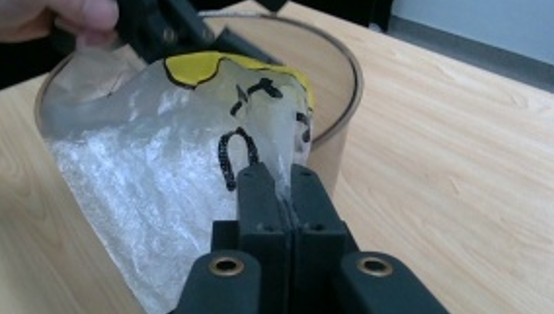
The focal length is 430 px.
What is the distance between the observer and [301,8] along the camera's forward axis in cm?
69.7

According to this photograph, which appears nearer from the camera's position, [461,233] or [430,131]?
[461,233]

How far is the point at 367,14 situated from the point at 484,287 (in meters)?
1.377

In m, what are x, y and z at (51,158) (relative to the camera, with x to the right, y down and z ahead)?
(-0.228, 0.002, 0.409)

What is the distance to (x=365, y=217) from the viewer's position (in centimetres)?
35.4

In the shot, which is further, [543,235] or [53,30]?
[543,235]

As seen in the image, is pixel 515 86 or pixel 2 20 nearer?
pixel 2 20

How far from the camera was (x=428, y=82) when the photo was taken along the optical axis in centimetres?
51.6

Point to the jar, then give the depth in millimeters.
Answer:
(330, 86), 256 millimeters

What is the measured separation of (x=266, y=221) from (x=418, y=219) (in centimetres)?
29.6

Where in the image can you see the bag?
[157,164]

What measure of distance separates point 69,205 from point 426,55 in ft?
1.522

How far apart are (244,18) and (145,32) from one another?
93 millimetres

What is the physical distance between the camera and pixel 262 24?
0.276 metres

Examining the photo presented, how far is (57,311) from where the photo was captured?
281 mm

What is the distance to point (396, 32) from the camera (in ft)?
6.430

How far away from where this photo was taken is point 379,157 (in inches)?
16.23

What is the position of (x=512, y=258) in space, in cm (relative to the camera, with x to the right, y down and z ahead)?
(17.1, 7.5, 32.3)

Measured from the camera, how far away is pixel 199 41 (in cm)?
21.1
